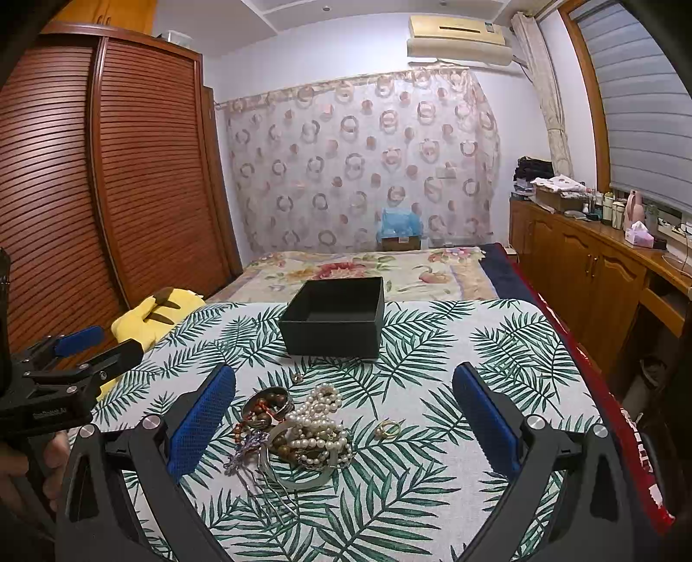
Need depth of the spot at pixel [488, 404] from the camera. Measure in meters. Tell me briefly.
0.08 m.

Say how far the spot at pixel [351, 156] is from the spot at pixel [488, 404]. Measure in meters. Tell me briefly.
2.21 m

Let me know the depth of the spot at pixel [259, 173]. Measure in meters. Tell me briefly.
The camera is 2.11 m from the spot at pixel [259, 173].

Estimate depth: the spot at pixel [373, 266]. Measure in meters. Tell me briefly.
Depth: 1.37 m.

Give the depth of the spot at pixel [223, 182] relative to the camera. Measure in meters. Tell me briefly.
Depth: 2.10 m.

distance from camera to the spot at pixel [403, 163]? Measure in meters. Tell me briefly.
It's 1.94 m away.

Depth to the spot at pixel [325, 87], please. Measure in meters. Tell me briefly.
1.72 m.

